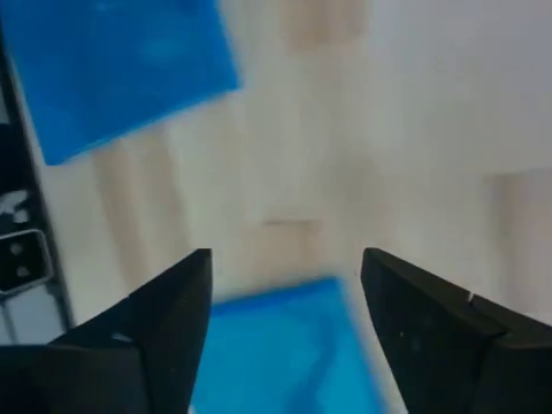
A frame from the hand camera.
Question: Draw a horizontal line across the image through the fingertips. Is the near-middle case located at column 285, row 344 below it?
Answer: yes

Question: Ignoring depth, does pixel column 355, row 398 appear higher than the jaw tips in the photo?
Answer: no

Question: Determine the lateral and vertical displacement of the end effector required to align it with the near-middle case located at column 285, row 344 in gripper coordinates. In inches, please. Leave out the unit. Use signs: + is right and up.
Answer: [0.2, -4.6]

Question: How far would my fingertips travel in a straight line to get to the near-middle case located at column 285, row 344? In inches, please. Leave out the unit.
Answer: 6.1

